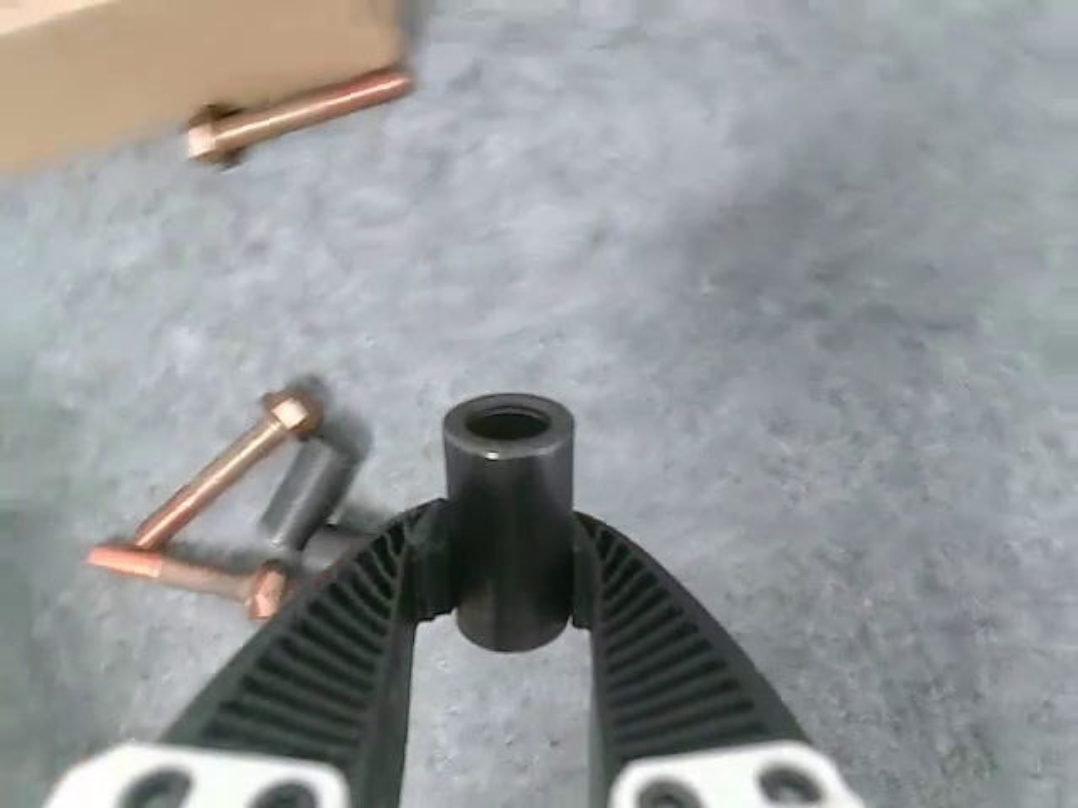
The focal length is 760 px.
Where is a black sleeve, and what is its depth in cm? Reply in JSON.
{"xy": [509, 465], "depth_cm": 10.7}
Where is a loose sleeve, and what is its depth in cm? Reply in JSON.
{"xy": [304, 489], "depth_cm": 23.7}
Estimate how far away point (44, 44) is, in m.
0.208
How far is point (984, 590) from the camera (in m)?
0.222
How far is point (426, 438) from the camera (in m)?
0.249
